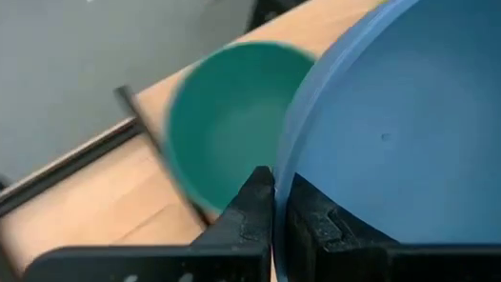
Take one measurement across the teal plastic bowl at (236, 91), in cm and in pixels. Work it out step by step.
Physical span: about 14.1 cm
Opposite edges: (196, 201), (258, 43)
Span in the image = sqrt((258 - 196)^2 + (201 - 43)^2) = 170 px
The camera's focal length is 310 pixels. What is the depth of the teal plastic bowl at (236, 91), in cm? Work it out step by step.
Depth = focal length * physical span / span in the image = 310 * 14.1 / 170 = 25.7 cm
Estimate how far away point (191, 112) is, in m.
0.260
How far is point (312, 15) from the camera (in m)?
0.402
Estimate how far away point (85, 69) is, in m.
1.320
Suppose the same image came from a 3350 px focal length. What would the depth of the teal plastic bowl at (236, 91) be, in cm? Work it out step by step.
Depth = focal length * physical span / span in the image = 3350 * 14.1 / 170 = 277.9 cm
